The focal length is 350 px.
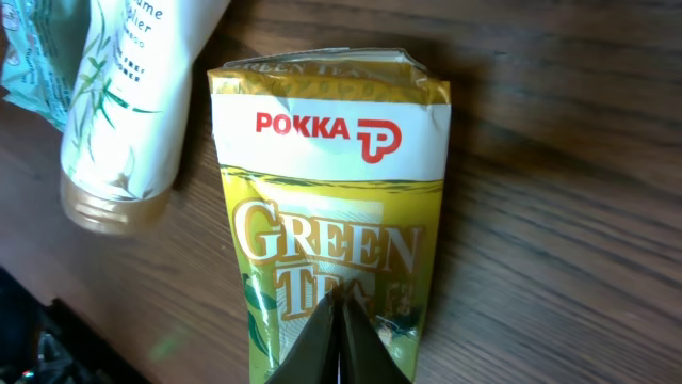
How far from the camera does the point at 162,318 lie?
10.91 inches

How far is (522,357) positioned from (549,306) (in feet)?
0.086

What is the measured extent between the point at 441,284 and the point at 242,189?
0.279ft

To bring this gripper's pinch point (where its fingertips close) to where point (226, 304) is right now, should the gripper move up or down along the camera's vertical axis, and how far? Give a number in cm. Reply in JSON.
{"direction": "down", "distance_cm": 3.7}

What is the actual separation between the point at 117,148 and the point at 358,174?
0.108 metres

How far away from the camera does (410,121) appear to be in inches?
3.02

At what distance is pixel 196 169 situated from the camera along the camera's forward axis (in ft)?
0.594

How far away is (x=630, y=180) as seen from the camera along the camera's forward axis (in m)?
0.090

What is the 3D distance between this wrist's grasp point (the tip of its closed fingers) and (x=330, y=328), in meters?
0.020

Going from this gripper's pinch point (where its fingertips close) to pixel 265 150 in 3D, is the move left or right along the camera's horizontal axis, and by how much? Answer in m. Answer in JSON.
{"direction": "left", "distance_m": 0.017}

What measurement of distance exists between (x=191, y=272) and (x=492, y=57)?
210 mm

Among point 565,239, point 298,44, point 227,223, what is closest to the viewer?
point 565,239

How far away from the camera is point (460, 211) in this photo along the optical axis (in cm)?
11.7

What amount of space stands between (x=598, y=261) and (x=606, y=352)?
3.3cm

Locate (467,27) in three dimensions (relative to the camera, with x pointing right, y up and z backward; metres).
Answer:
(0.036, 0.045, -0.096)

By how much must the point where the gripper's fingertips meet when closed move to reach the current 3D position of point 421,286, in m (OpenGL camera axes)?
(0.023, 0.008, -0.001)

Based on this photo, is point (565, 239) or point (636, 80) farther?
point (565, 239)

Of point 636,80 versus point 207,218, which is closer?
point 636,80

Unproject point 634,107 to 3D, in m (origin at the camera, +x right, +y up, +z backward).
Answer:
(0.073, 0.020, -0.084)

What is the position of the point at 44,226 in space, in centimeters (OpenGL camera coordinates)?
(-29.2, -3.6, -34.0)

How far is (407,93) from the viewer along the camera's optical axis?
75 millimetres

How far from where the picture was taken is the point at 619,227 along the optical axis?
0.095 meters

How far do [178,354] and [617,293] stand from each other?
30.5cm

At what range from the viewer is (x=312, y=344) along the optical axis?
6.7 centimetres

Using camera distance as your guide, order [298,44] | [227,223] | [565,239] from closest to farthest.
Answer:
[565,239], [298,44], [227,223]

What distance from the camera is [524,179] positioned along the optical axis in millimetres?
103

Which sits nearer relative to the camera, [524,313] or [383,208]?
[383,208]
